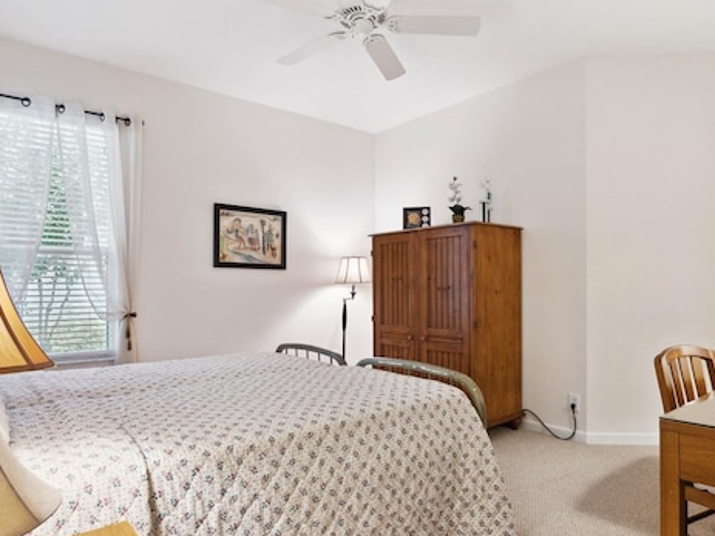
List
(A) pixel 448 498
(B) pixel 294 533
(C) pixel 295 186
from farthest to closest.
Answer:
(C) pixel 295 186 > (A) pixel 448 498 > (B) pixel 294 533

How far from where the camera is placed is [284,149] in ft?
15.0

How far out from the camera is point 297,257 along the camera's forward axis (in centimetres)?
462

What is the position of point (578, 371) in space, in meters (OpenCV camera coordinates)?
(1.66, 0.78, 3.56)

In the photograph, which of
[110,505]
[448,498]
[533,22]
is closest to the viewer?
[110,505]

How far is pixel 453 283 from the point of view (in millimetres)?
3700

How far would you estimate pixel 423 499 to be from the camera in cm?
194

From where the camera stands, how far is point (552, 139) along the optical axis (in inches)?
149

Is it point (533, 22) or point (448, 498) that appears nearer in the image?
point (448, 498)

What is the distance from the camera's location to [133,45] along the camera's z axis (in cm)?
336

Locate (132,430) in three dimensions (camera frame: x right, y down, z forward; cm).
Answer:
(-74, 53, 159)

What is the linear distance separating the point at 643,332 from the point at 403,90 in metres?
2.70

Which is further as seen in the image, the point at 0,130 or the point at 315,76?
the point at 315,76

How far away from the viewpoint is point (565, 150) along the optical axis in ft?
12.1

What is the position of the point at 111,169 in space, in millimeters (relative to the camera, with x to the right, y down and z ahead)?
(-1759, -705, 3558)

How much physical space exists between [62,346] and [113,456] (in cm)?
236

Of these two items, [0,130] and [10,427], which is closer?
[10,427]

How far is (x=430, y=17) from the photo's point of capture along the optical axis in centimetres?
252

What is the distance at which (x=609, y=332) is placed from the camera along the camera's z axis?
11.5 feet

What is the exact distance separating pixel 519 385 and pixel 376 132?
299cm

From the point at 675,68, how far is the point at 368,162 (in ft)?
9.24

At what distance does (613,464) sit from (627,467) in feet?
0.27

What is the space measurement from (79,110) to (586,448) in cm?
426
